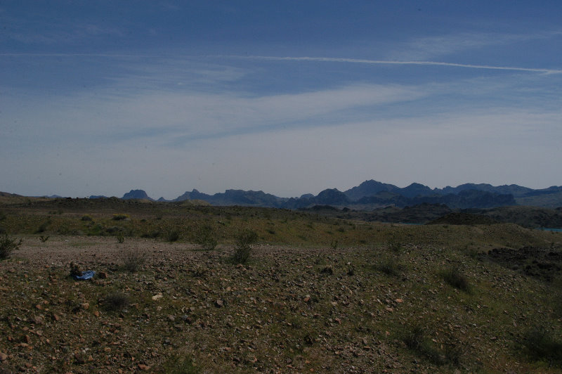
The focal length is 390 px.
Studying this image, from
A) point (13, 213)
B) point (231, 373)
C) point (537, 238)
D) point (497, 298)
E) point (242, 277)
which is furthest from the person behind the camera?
point (537, 238)

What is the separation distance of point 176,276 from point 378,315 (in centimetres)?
651

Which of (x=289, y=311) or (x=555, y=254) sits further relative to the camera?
(x=555, y=254)

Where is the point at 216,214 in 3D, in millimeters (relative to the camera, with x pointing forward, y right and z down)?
(47344, -7966, 3316)

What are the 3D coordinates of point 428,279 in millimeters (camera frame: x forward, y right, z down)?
(15984, 6091, 3823)

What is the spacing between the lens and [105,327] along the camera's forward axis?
886 centimetres

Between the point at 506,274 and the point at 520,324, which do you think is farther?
the point at 506,274

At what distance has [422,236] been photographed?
129 ft

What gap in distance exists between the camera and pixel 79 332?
8.54 m

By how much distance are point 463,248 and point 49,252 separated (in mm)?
27872

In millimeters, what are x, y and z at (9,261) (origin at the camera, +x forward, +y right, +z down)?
(11820, -8310, 2290)

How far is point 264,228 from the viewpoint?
34.4m

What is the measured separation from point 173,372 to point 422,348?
690 centimetres

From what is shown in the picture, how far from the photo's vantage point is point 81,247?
1886 cm

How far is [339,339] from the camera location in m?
10.6

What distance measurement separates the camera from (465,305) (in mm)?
14711

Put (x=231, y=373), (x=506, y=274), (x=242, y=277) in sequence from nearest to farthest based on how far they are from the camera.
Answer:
1. (x=231, y=373)
2. (x=242, y=277)
3. (x=506, y=274)

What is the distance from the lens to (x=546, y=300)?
16.9 metres

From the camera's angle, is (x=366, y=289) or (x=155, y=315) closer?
(x=155, y=315)

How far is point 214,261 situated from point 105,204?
41.2m

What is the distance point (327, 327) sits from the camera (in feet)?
36.0

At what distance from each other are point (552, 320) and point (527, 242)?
105 feet

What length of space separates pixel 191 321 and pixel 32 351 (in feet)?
11.2
